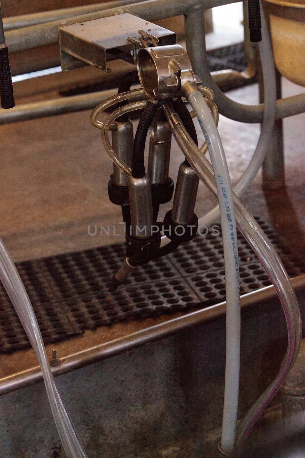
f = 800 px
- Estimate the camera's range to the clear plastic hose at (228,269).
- 1.54 m
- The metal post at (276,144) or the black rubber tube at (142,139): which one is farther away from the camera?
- the metal post
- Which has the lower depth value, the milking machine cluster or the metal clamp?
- the metal clamp
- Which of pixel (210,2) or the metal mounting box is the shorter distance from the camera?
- the metal mounting box
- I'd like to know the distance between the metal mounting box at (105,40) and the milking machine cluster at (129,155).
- 0.26 m
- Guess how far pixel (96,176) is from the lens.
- 2.90 m
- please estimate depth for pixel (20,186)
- 2.83 m
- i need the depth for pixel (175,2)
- 1.86 m
